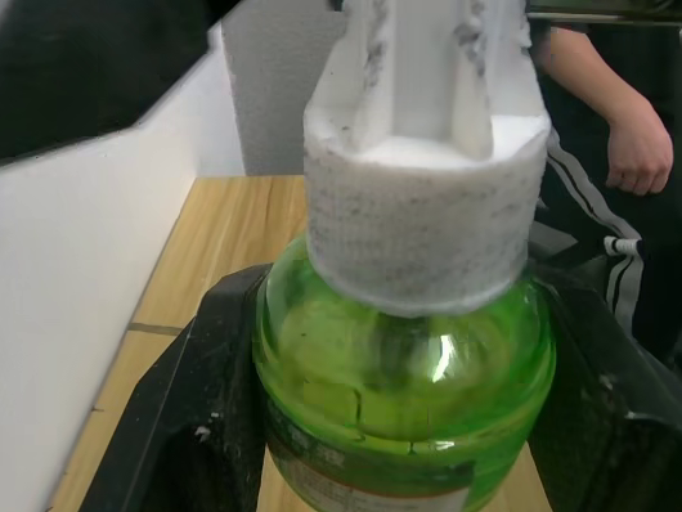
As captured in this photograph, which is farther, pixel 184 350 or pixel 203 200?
pixel 203 200

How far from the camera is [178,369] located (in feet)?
0.20

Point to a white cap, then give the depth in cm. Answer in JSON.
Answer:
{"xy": [423, 189], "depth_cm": 5.0}

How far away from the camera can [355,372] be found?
0.06 m

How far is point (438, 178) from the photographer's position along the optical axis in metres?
0.05

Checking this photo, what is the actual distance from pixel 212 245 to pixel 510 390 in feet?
1.40

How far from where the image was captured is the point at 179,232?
48.1 centimetres

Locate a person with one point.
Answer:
[633,149]

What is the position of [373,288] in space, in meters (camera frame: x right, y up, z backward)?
(0.004, -0.004, -0.055)

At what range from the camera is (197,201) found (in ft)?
1.71

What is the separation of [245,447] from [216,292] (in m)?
0.02

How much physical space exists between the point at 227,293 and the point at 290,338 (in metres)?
0.02

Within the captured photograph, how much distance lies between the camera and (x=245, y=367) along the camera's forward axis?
64 millimetres

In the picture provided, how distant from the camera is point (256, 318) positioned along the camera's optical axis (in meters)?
0.07

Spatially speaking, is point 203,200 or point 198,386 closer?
point 198,386

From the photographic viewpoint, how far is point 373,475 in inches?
2.42

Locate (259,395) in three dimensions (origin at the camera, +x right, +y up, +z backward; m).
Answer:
(-0.011, -0.019, -0.068)

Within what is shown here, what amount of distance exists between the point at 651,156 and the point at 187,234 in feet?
2.12

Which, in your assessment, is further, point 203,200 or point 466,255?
point 203,200
